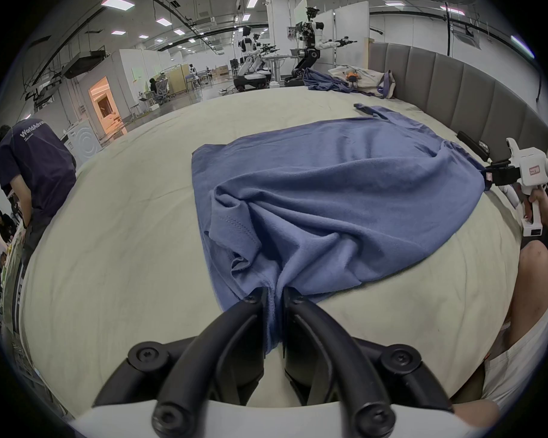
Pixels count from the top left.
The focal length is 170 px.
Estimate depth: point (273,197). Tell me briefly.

Roughly 174 mm from the viewpoint.

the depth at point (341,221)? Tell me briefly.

151 mm or so.

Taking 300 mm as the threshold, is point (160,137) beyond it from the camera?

yes

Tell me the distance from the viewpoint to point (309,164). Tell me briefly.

It's 224 mm away.

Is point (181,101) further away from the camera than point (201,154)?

yes

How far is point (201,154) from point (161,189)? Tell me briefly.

About 92 mm apart.

